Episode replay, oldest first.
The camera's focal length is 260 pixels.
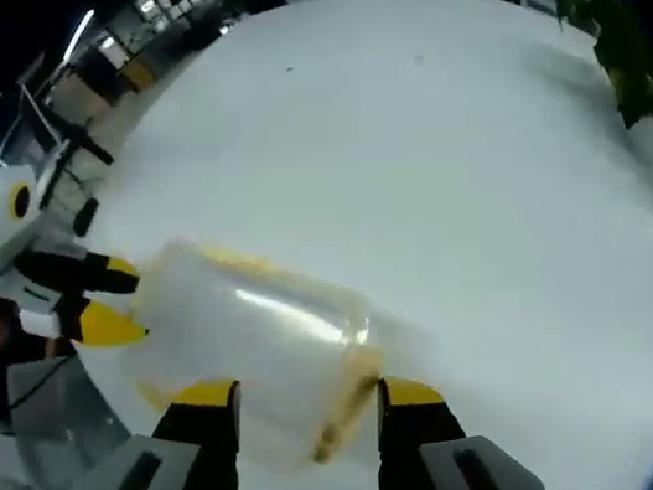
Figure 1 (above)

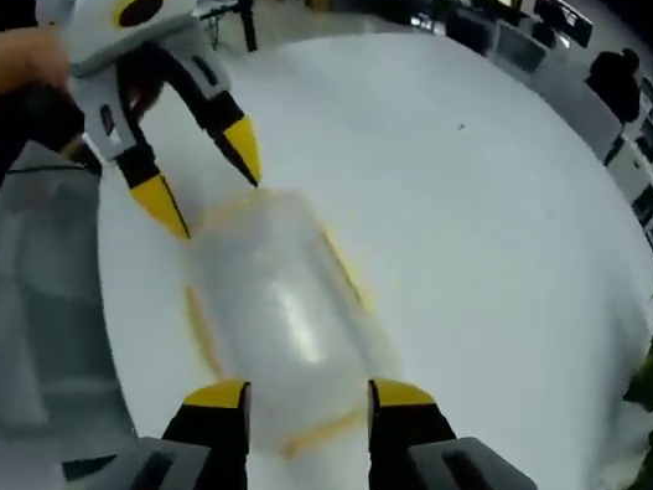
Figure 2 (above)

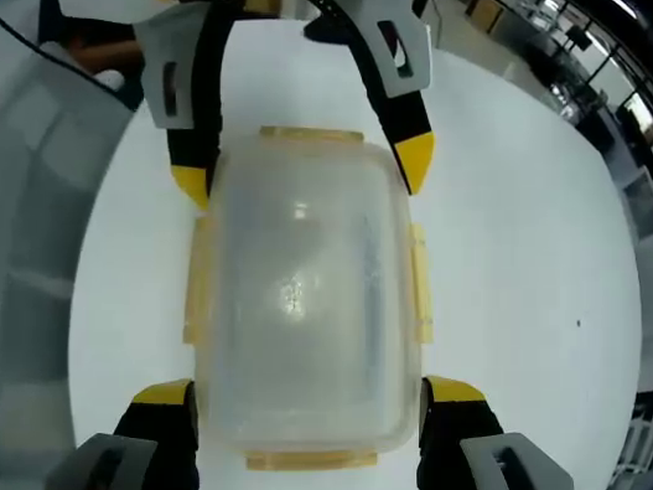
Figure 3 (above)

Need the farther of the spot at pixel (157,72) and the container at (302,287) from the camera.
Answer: Looks like the container at (302,287).
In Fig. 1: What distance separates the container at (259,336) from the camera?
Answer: Depth: 0.207 m.
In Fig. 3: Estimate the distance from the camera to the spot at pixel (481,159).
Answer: Maybe 0.268 m.
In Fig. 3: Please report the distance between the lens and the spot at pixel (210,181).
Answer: Its depth is about 0.133 m.
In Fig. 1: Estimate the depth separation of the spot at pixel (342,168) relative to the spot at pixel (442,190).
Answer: About 0.039 m.
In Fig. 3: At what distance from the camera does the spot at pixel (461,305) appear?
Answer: It's roughly 0.202 m from the lens.
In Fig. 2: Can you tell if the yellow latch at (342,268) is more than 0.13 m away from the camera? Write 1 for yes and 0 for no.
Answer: 1
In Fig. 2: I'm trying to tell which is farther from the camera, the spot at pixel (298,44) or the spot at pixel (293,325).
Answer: The spot at pixel (298,44), it's more distant.
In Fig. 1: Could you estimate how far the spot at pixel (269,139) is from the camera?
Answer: About 0.303 m.
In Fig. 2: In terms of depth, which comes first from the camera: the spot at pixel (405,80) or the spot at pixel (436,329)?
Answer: Should be the spot at pixel (436,329).
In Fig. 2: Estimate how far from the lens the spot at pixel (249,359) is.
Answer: Approximately 0.208 m.
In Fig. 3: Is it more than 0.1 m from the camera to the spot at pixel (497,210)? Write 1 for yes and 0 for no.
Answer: 1
